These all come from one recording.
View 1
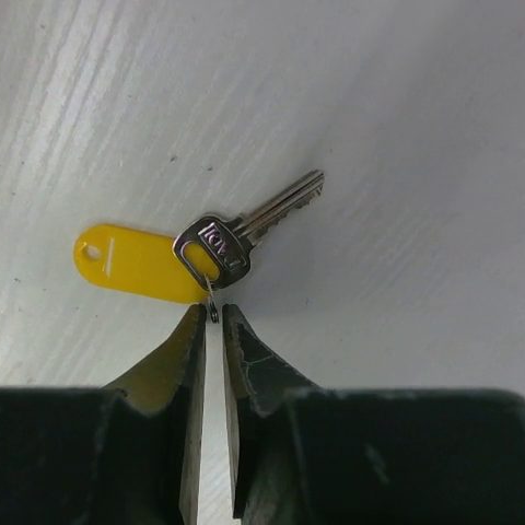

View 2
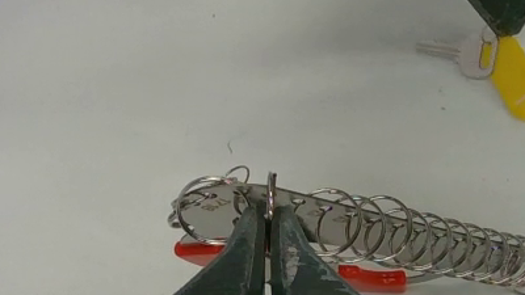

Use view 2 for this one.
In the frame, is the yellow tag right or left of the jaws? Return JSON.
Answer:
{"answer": "right"}
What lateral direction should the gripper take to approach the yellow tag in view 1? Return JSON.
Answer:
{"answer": "left"}
